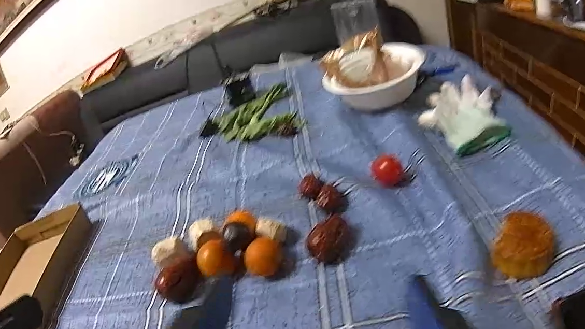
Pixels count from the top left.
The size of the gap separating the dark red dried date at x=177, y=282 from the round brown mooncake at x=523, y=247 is 9.1 inches.
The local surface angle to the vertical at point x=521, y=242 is 77 degrees.
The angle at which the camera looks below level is 30 degrees.
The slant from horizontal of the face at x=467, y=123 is 24 degrees.
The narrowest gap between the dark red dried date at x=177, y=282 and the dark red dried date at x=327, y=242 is 3.8 inches.
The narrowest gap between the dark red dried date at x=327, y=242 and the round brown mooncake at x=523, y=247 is 4.4 inches.
